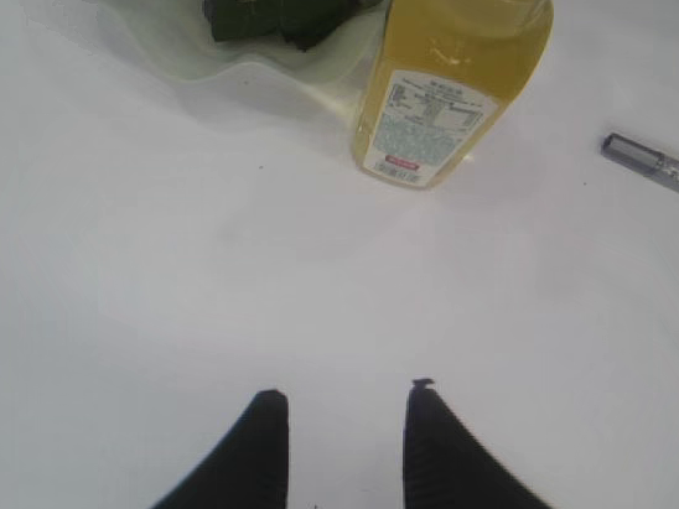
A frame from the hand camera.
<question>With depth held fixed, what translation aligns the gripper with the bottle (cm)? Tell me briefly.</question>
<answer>Slide 4.0 cm to the right and 6.6 cm up.</answer>
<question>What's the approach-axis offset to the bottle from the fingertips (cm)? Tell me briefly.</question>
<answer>About 13.1 cm along the axis.</answer>
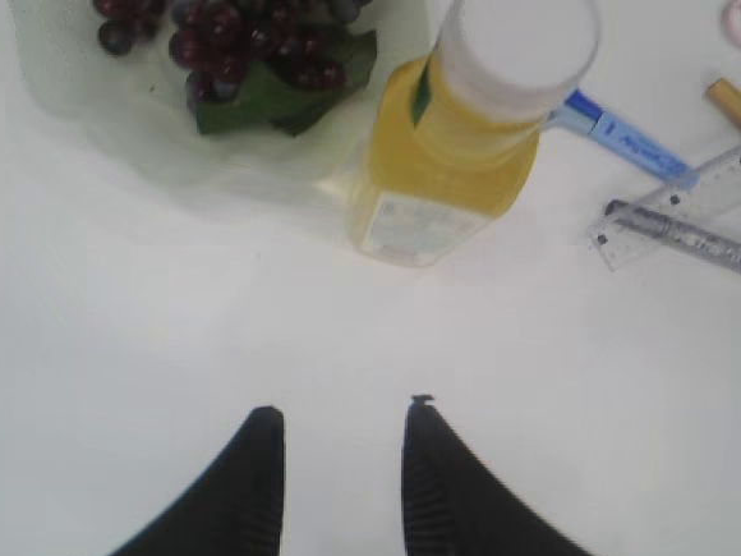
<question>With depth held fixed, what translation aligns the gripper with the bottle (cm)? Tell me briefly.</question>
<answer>Slide 3.5 cm to the right and 5.5 cm up.</answer>
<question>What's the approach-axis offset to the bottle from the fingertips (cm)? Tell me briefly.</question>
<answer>About 8.4 cm along the axis.</answer>
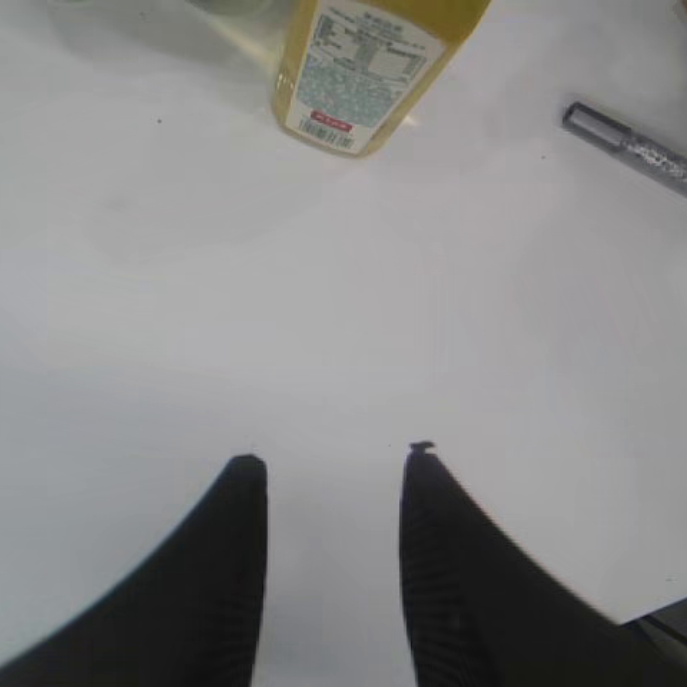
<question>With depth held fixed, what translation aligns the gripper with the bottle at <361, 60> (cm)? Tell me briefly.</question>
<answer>Slide 1.0 cm to the right and 6.9 cm up.</answer>
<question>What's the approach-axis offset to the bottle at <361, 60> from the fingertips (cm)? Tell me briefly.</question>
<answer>About 15.9 cm along the axis.</answer>
